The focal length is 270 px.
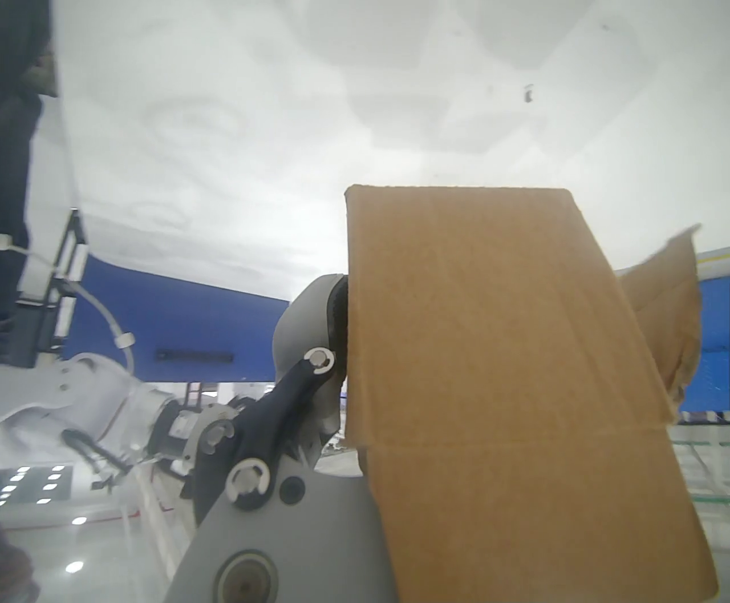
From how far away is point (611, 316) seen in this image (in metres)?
0.074

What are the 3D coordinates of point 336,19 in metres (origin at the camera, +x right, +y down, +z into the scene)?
(-0.008, -0.124, 0.113)

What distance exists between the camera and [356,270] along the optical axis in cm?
8.2

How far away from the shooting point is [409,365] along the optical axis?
0.068 metres

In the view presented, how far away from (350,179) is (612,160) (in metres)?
0.200

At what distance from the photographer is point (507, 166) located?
0.203m

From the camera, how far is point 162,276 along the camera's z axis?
1.573ft

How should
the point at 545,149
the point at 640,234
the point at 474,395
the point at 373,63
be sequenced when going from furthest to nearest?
the point at 640,234, the point at 545,149, the point at 373,63, the point at 474,395

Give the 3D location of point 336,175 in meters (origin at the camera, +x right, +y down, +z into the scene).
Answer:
(-0.015, -0.099, 0.214)

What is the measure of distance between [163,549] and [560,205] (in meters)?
8.115

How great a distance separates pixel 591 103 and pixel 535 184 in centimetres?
8.0

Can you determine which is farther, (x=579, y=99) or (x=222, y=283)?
(x=222, y=283)

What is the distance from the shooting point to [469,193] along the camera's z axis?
0.099 metres

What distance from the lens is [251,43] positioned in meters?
0.122

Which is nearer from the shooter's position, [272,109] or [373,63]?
[373,63]

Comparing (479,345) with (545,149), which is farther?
(545,149)

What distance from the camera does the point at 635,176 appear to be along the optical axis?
0.205m

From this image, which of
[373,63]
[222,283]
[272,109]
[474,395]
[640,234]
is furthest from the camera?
[222,283]

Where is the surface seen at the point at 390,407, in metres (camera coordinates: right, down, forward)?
(0.008, 0.025, 0.063)

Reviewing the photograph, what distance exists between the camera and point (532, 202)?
97 millimetres

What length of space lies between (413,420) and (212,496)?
1.94 inches

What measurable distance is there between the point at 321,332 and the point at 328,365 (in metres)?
0.014

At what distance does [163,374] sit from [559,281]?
605 mm
